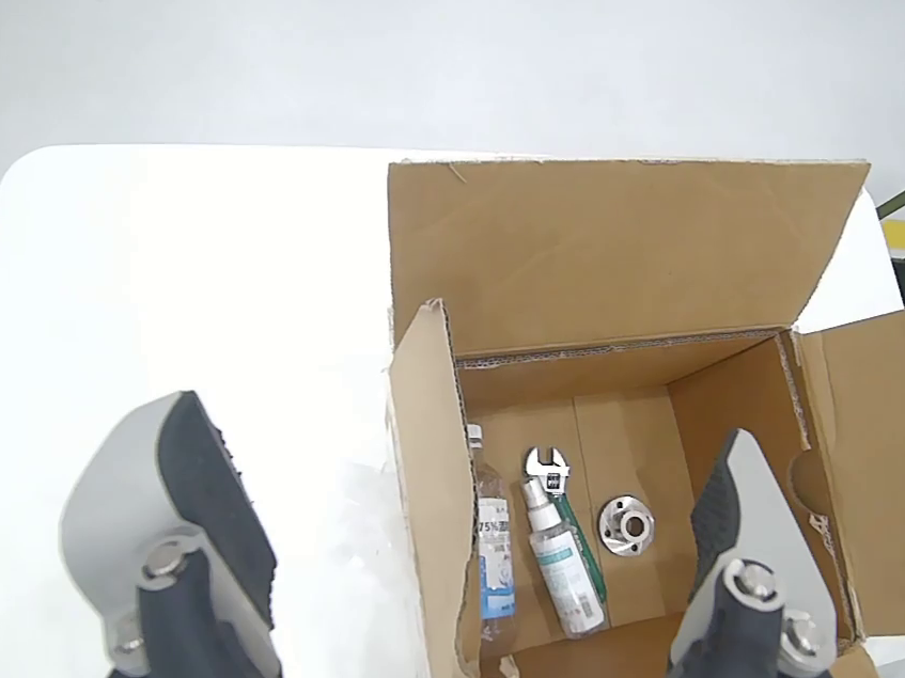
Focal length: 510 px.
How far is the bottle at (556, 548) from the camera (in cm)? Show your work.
Real span ≈ 14.2 cm
Opposite edges: (529, 478), (590, 632)
Apparent span = √((590 - 529)² + (632 - 478)²) = 166 px
Distance from the camera = focal length × real span / apparent span = 510 × 14.2 / 166 = 43.6 cm
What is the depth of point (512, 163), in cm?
24.5
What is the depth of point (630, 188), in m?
0.270
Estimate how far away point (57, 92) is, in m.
1.078
